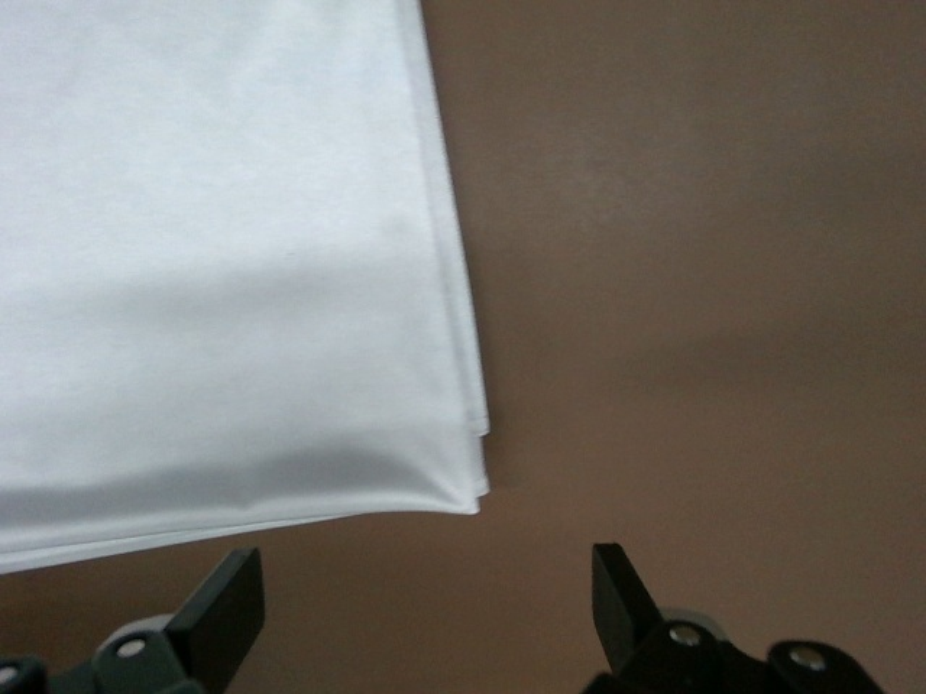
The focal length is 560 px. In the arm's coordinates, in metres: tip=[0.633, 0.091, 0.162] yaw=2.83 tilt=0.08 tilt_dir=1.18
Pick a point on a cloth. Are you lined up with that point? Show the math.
Cloth: at (239, 350)
Where the gripper would land: (446, 401)
Error right in the image ≈ -0.115 m
Error up in the image ≈ 0.030 m
Image right, in the arm's axes = (cos(yaw), sin(yaw)) = (cos(2.83), sin(2.83)) = (-0.952, 0.307)
Image up, in the arm's axes = (-sin(yaw), cos(yaw)) = (-0.307, -0.952)
Move = error right × image right + error up × image up = -0.115 × (-0.952, 0.307) + 0.030 × (-0.307, -0.952) = (0.100, -0.064) m
New position = tip + move = (0.633, 0.091) + (0.100, -0.064) = (0.733, 0.027) m
Length of the move = √(0.100² + (-0.064)²) = 0.119 m
Lined up (within 0.02 m)? 0.119 ≥ 0.02, so no
